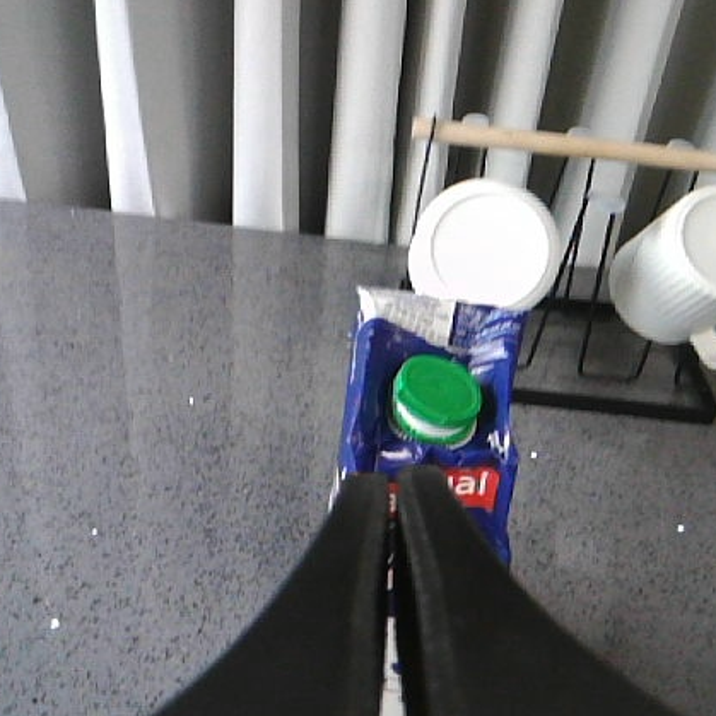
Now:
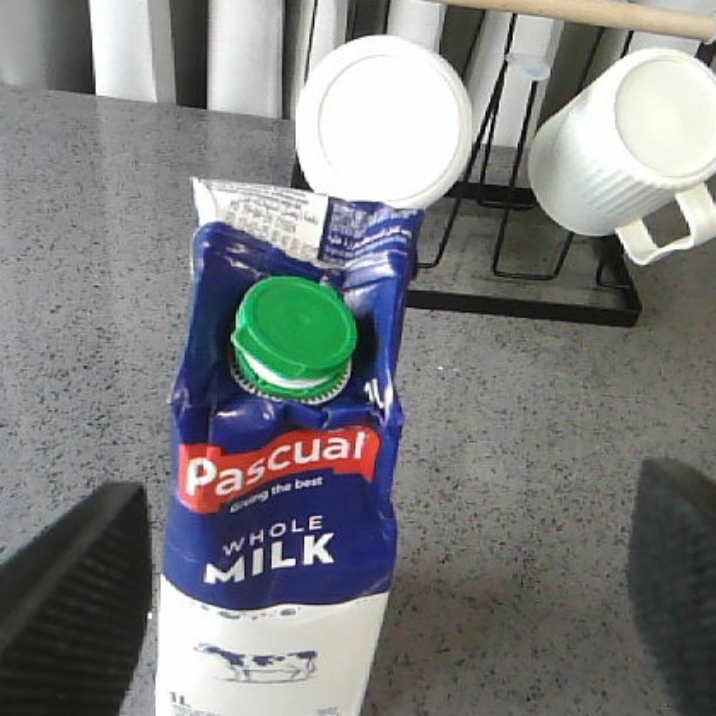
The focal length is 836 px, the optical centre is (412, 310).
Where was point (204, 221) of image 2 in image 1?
[368, 317]
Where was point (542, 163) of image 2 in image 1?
[621, 280]
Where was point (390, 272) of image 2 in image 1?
[504, 355]
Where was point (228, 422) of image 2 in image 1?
[388, 459]
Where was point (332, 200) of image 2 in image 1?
[458, 304]
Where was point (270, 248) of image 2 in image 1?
[415, 337]
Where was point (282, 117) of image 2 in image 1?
[389, 242]
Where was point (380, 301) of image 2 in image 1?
[497, 377]
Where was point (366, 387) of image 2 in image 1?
[489, 437]
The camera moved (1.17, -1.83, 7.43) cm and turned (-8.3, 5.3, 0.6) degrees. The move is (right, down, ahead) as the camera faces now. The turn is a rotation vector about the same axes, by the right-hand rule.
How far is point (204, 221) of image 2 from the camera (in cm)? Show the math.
Match in image 1: (368, 317)
Lens distortion: small
Without the rotation = (368, 317) rotated by (8.3, -5.3, -0.6) degrees = (288, 195)
Disparity in x = 288 - 204 = 84 px
Pixels from centre = 288 - 412 = -124 px
Depth = (focal length * move right - pixels from centre * move ahead) / disparity = (836 * 1.17 - (-124) * 7.43) / 84 = (978.12 - (-921.32)) / 84 = 1899.44 / 84 = 22.6 cm
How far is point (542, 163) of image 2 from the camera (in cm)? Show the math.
Match in image 1: (621, 280)
Lens distortion: small
Without the rotation = (621, 280) rotated by (8.3, -5.3, -0.6) degrees = (542, 157)
Disparity in y = 157 - 163 = -6 px, too small to triangulate
Depth ~ 48.7 cm
